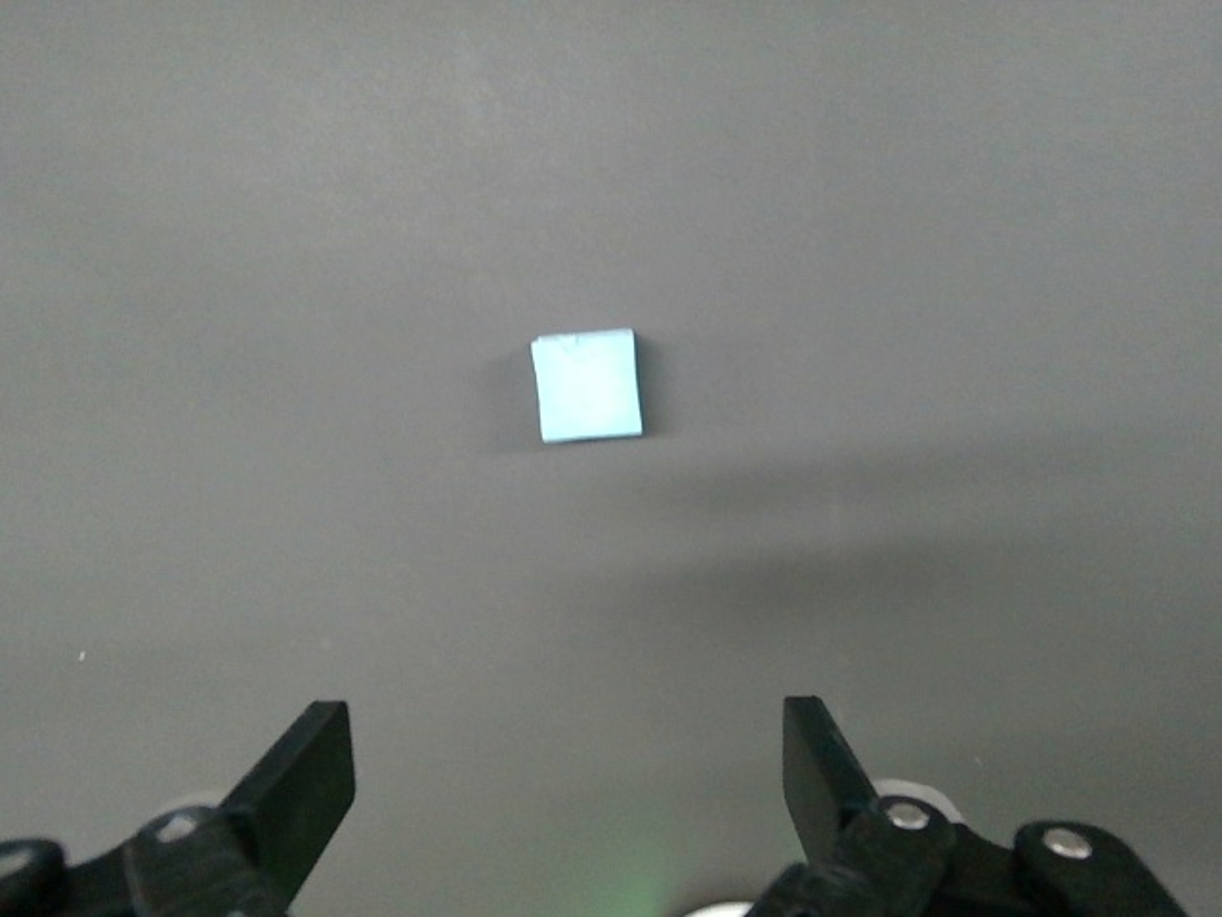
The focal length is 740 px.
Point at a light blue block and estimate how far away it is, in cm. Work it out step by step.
Location: (583, 371)
Opposite edges: (581, 332), (591, 439)
Span in pixels = √((591 - 581)² + (439 - 332)²) = 107 px
True span ≈ 6.4 cm
Distance from the camera = focal length · true span / span in pixels = 740 · 6.4 / 107 = 44.3 cm
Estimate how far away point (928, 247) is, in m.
0.475
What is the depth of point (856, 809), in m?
0.113
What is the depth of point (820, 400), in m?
0.499
